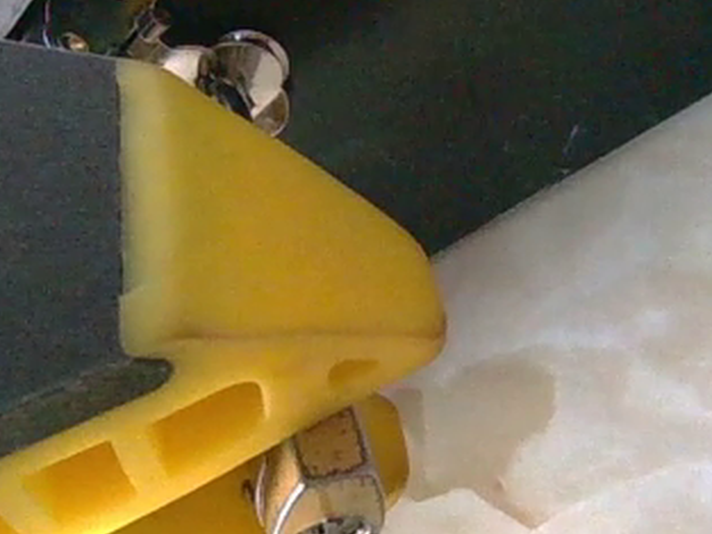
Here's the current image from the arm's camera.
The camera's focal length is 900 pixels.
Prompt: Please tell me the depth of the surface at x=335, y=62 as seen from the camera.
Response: Depth: 139 mm.

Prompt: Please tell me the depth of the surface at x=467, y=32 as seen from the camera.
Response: Depth: 133 mm.

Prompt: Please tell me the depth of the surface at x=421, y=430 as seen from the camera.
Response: Depth: 159 mm.

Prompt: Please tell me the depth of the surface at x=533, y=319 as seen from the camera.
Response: Depth: 151 mm.

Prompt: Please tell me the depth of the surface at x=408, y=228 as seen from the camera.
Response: Depth: 171 mm.

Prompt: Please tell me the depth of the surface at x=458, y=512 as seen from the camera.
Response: Depth: 144 mm.

